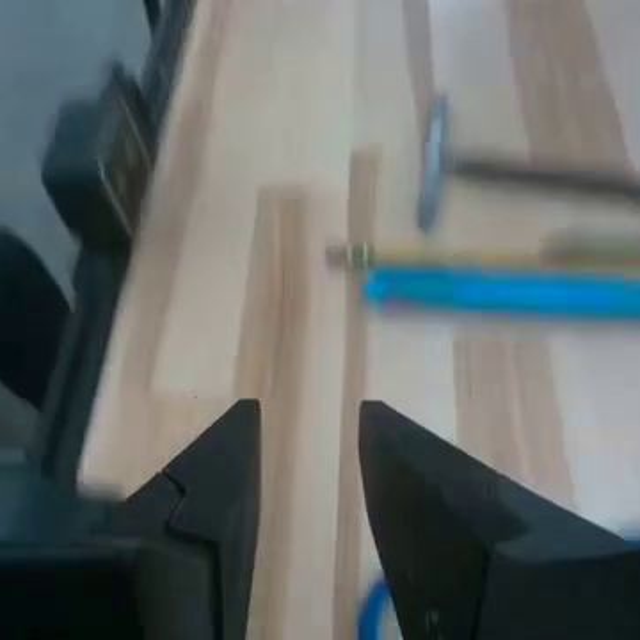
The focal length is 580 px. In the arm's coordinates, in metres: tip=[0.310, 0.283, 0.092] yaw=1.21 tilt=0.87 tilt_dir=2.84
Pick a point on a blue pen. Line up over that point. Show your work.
Blue pen: pixel (457, 290)
Where the gripper would land: (305, 527)
Error right in the image ≈ 0.065 m
Error up in the image ≈ 0.090 m
Image right, in the arm's axes = (cos(yaw), sin(yaw)) = (cos(1.21), sin(1.21)) = (0.353, 0.936)
Image up, in the arm's axes = (-sin(yaw), cos(yaw)) = (-0.936, 0.353)
Move = error right × image right + error up × image up = 0.065 × (0.353, 0.936) + 0.090 × (-0.936, 0.353) = (-0.061, 0.093) m
Goal = tip + move = (0.310, 0.283) + (-0.061, 0.093) = (0.249, 0.376) m
Distance to move = √((-0.061)² + 0.093²) = 0.111 m
Lined up before the move (within 0.02 m)? 0.111 ≥ 0.02, so no
